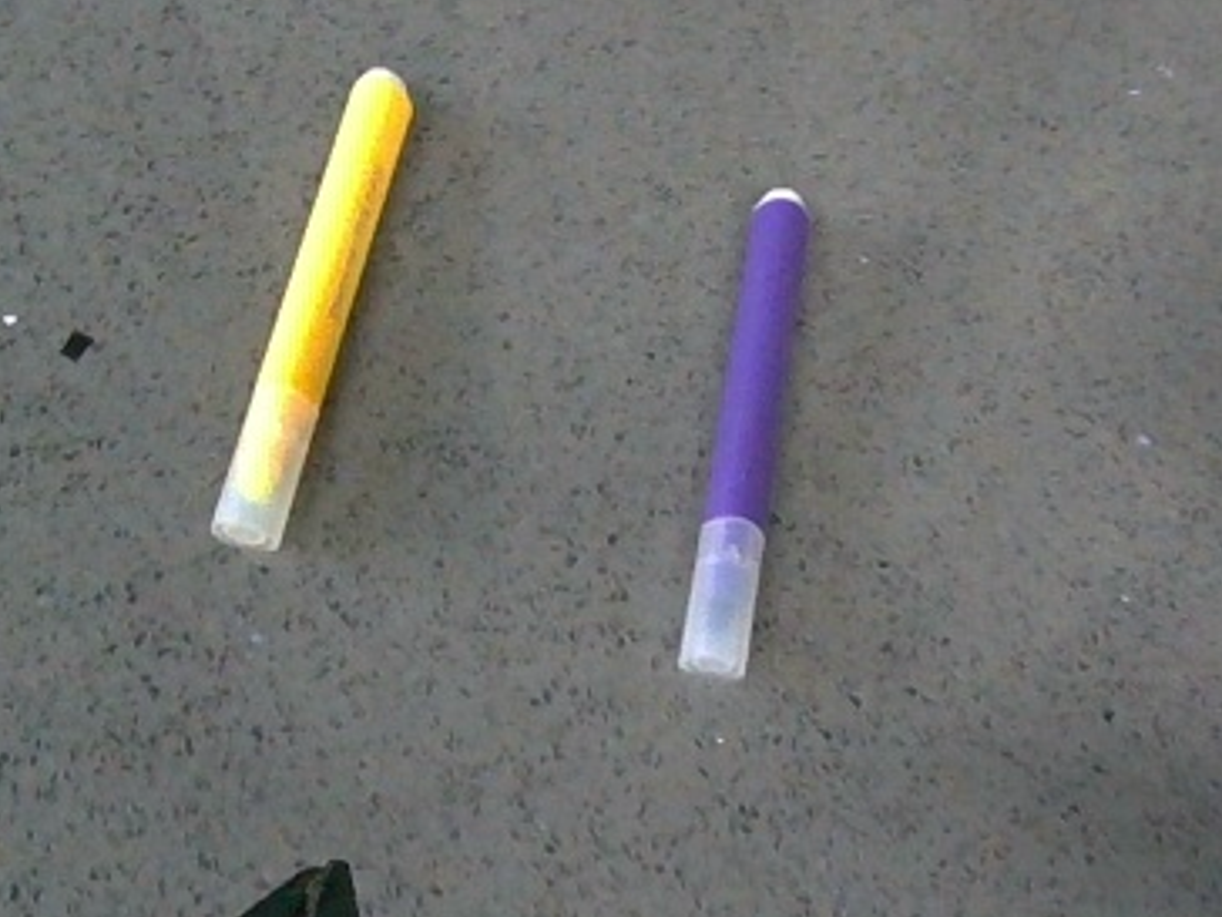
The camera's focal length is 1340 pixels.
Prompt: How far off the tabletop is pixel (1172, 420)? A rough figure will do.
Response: 0 inches

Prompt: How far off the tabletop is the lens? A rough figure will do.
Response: 11 inches

